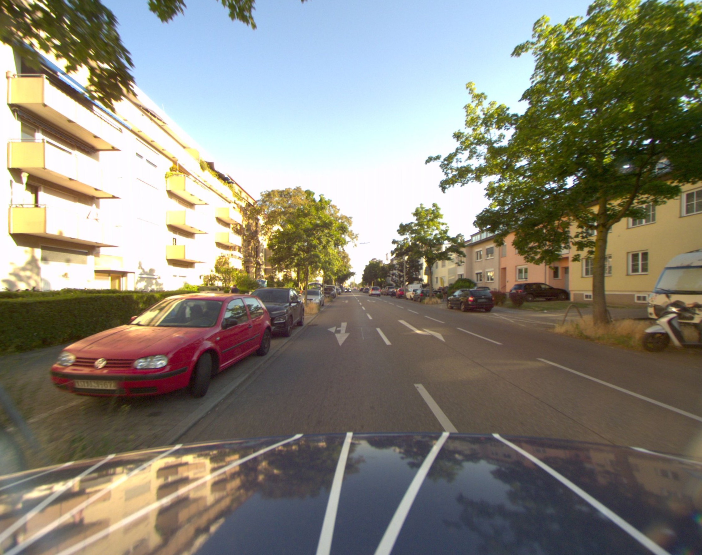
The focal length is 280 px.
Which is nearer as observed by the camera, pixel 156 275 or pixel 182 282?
pixel 156 275

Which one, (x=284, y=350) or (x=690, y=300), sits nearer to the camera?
(x=284, y=350)

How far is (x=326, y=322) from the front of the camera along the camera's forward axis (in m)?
13.7

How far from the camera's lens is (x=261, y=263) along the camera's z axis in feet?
135

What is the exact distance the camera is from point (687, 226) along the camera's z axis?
1577 centimetres

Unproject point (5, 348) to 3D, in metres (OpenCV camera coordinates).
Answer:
(-6.97, 1.44, 5.64)

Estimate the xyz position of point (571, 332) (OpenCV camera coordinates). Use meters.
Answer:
(7.23, 1.83, 9.30)

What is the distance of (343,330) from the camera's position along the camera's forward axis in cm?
1091

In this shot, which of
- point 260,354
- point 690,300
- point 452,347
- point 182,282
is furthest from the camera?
point 182,282

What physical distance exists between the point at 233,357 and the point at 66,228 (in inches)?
548

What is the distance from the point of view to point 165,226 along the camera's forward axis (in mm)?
22336

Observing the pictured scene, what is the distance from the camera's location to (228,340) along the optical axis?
15.7ft

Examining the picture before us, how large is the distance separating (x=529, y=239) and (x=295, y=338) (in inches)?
473

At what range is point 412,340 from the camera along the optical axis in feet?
27.7

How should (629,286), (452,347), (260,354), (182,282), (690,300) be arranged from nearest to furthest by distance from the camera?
(260,354), (452,347), (690,300), (629,286), (182,282)

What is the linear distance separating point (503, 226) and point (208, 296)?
56.9 feet

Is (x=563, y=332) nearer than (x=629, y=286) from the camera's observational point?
Yes

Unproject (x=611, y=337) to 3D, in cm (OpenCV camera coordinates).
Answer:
(745, 173, 809)

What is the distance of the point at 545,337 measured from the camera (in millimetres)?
9577

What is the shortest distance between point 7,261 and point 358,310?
17.3 metres

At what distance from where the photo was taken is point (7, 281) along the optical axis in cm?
1187

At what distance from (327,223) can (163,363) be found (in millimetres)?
13200

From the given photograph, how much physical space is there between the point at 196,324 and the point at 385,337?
5.62m
